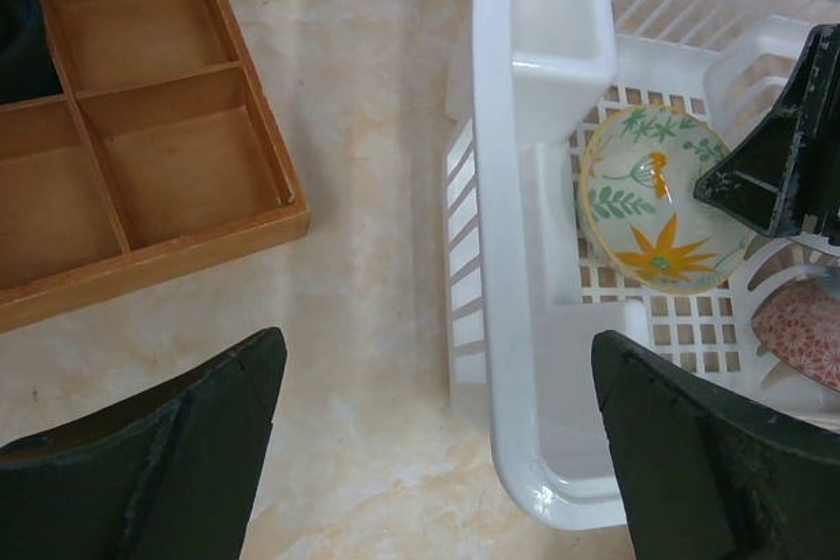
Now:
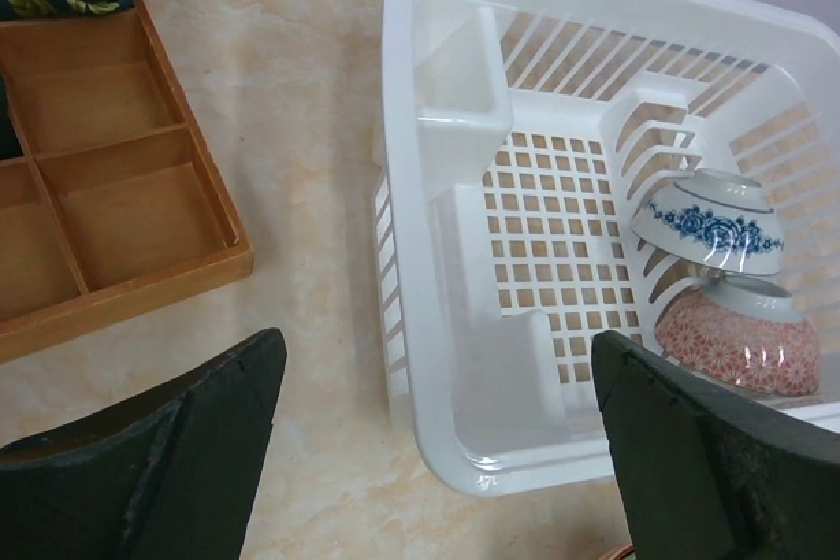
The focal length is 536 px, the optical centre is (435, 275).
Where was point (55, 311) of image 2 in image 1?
[94, 270]
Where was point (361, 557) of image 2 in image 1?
[411, 549]
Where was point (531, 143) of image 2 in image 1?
[624, 98]
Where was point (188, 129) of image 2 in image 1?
[242, 68]
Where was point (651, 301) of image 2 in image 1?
[750, 289]
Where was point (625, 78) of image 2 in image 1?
[745, 25]
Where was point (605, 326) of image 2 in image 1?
[694, 314]
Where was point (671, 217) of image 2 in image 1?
hidden
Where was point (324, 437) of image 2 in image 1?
[378, 418]
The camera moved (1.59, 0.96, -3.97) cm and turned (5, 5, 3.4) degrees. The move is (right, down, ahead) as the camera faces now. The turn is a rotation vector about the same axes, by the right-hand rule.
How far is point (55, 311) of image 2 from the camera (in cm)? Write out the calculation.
Match in image 1: (94, 270)
Lens distortion: small
With the camera's turn undone = (94, 270) rotated by (-5, -5, -3.4) degrees = (24, 341)
Shift in x = 24 − 55 = -31 px
Pixels from centre = 24 − 435 = -411 px
Depth = (focal length × move right − pixels from centre × move ahead) / shift = (536 × 1.59 − (-411) × (-3.97)) / (-31) = (852.24 − 1631.67) / (-31) = -779.43 / (-31) = 25.1 cm
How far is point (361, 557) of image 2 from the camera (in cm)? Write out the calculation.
Match in image 1: (411, 549)
Lens distortion: small
With the camera's turn undone = (411, 549) rotated by (-5, -5, -3.4) degrees = (380, 615)
Shift in y = 615 − 557 = 58 px
Pixels from centre = 615 − 275 = 340 px
Depth = (focal length × move down − pixels from centre × move ahead) / shift = (536 × 0.96 − 340 × (-3.97)) / 58 = (514.56 − (-1349.8)) / 58 = 1864.36 / 58 = 32.1 cm
